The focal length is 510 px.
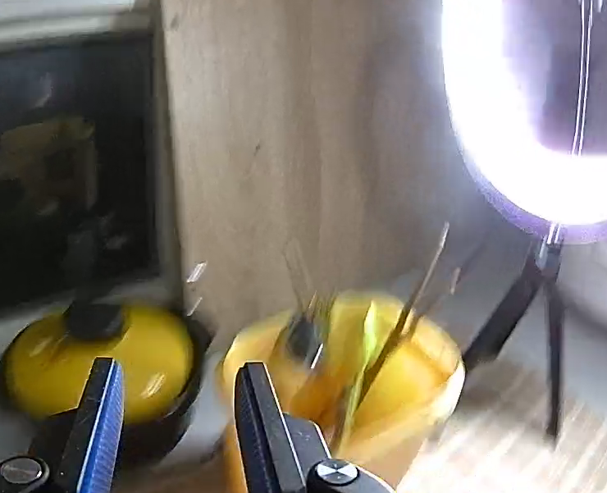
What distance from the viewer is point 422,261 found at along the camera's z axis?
74.2cm

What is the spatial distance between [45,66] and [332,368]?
36.6 centimetres

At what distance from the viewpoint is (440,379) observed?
1.045ft

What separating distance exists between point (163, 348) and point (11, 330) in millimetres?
220

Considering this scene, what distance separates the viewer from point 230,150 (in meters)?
0.457

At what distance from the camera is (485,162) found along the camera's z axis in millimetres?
345

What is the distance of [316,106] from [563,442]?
430 millimetres

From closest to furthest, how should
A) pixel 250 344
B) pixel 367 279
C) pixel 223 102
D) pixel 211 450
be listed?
pixel 250 344 → pixel 211 450 → pixel 223 102 → pixel 367 279

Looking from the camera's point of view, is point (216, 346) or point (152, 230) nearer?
point (216, 346)

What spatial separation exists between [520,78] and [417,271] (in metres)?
0.427

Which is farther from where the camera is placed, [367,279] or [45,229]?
[367,279]

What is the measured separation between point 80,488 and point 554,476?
1.533ft

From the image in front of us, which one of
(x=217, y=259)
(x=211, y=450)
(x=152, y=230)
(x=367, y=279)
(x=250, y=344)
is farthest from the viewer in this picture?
(x=367, y=279)

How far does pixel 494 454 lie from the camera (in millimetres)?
423

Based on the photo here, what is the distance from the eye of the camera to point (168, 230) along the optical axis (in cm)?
47.6

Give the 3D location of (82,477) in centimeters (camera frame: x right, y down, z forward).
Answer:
(-3.4, 3.8, 6.9)

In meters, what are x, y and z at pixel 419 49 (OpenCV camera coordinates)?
(0.161, -0.249, 0.609)

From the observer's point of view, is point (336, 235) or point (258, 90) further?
point (336, 235)

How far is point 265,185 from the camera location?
49.7cm

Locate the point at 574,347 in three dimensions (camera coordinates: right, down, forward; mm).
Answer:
(362, 125, 580)

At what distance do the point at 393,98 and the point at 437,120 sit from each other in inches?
4.34

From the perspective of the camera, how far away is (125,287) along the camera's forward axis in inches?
22.12

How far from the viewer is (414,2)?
0.583 metres
